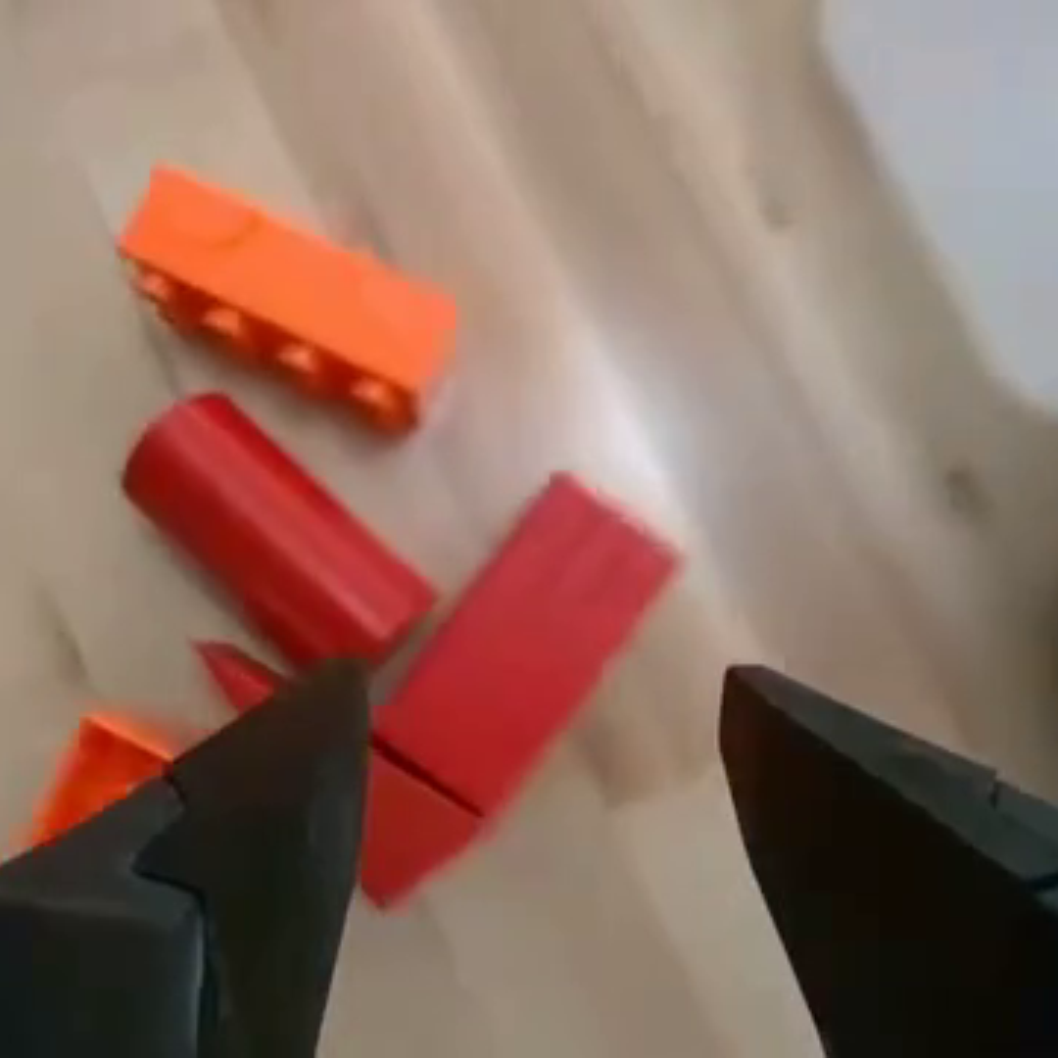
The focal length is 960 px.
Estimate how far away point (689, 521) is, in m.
0.208
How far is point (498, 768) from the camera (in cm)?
17.3
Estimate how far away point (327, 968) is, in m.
0.090
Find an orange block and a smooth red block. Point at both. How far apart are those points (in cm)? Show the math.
Orange block: pixel (242, 277), depth ≈ 18.0 cm
Smooth red block: pixel (333, 598), depth ≈ 17.8 cm
Offset in the image plane ≈ 6.3 cm
Depth offset = 18.0 − 17.8 = 0.2 cm
Straight-line distance = √(offset in the image plane² + depth offset²) = √(6.3² + 0.2²) = 6.3 cm
